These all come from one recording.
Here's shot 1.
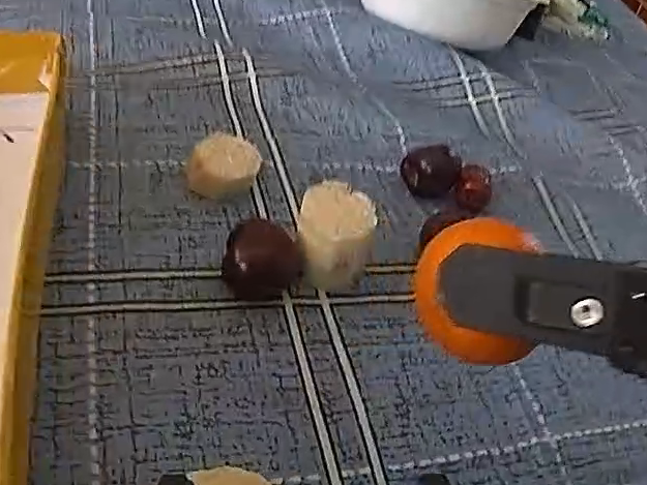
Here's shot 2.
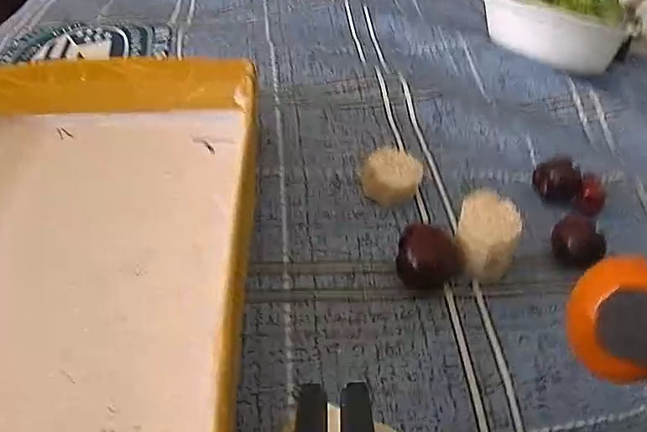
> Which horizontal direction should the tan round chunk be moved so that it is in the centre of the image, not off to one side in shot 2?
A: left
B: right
A
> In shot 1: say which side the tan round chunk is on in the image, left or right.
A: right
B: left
B
